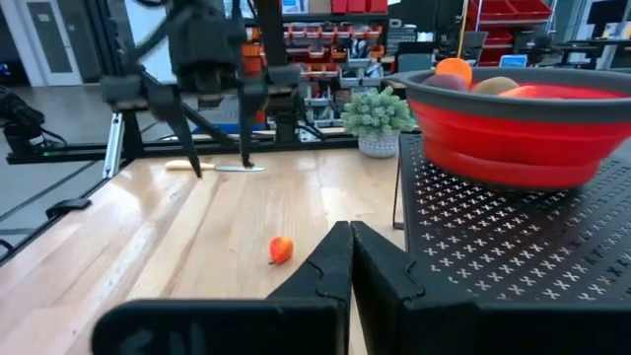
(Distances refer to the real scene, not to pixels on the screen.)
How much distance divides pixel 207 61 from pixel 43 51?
629.1 cm

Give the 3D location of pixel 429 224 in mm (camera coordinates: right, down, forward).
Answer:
(77, 31, 219)

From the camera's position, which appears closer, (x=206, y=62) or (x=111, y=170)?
(x=206, y=62)

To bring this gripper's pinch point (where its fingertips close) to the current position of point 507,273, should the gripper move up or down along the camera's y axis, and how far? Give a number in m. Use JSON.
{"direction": "down", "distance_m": 0.033}

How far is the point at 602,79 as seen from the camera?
0.292m

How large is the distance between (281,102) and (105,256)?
0.454 metres

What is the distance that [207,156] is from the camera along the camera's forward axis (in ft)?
2.438

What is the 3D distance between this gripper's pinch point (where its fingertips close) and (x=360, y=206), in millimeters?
415

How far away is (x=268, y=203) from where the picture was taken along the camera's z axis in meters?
0.535

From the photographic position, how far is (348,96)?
2.360 meters

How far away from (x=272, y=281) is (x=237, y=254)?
0.234ft

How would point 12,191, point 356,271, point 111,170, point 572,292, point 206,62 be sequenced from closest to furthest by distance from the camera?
point 356,271 < point 572,292 < point 206,62 < point 111,170 < point 12,191

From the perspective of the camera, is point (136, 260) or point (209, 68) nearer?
point (209, 68)

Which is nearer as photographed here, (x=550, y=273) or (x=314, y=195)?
(x=550, y=273)

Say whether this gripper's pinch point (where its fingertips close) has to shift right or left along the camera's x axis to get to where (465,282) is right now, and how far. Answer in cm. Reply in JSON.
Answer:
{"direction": "right", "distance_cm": 6.8}

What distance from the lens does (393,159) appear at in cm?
70.8

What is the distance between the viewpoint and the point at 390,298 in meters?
0.062

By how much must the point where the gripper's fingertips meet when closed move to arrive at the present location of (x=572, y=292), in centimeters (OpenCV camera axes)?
(11.8, 3.9, 4.9)

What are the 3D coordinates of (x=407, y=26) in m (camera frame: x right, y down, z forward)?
(1.325, -2.231, 4.631)

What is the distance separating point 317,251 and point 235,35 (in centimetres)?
24.4

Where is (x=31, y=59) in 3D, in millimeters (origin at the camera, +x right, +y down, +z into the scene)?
(-4247, -1768, 4684)

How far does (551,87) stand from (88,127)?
14.482ft

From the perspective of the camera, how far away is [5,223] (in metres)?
2.117

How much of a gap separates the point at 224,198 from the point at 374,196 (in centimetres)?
26.0

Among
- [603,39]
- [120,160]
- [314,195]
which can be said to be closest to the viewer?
[314,195]

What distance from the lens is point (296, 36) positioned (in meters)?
2.205

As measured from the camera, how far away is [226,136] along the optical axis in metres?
0.753
